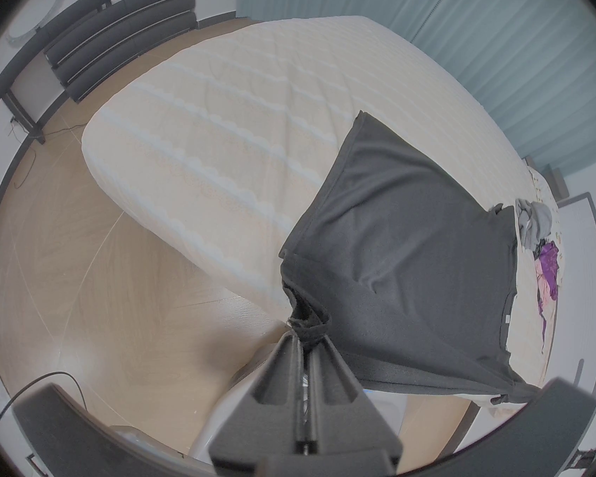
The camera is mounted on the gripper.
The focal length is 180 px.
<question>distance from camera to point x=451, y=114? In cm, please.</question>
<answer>41.6</answer>
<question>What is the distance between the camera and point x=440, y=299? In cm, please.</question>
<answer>23.5</answer>
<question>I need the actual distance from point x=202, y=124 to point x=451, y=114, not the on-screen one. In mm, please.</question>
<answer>719</answer>
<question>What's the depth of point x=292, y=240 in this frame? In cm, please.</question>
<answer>21.7</answer>
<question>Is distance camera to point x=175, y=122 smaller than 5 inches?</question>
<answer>No</answer>
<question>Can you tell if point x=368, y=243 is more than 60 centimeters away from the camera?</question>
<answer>No</answer>
